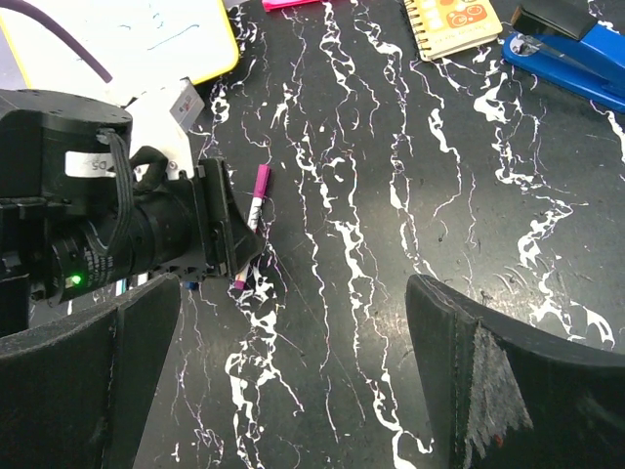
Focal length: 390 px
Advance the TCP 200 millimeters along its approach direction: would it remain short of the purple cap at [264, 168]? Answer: Yes.
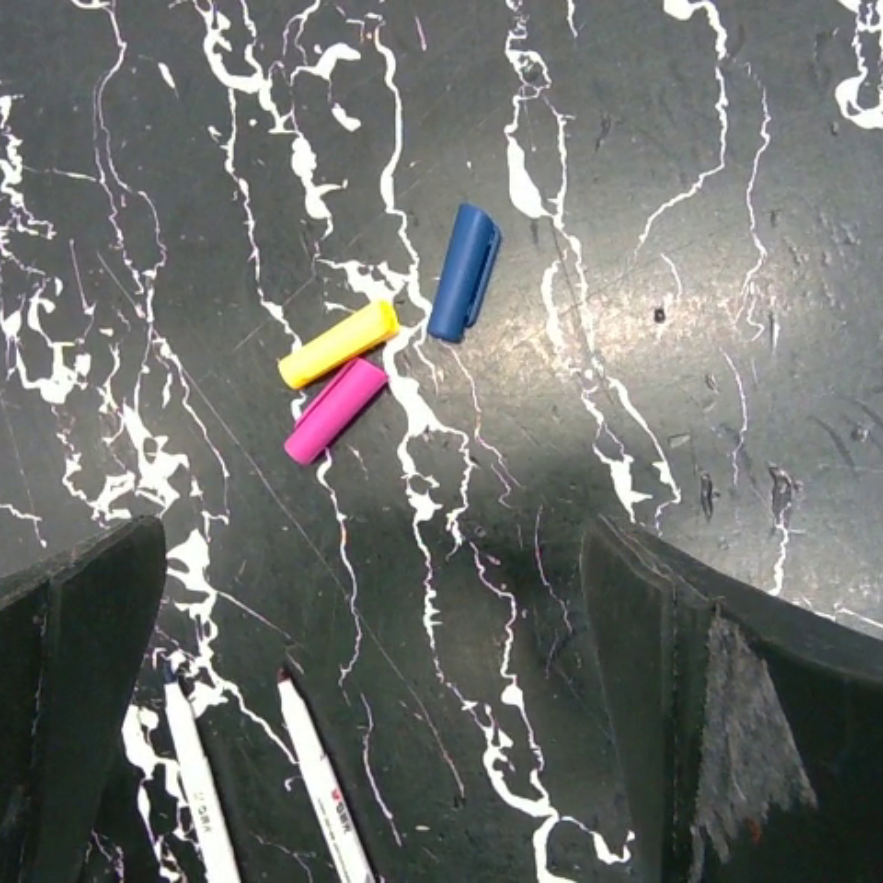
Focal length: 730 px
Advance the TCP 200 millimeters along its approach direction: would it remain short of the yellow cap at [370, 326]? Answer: No.
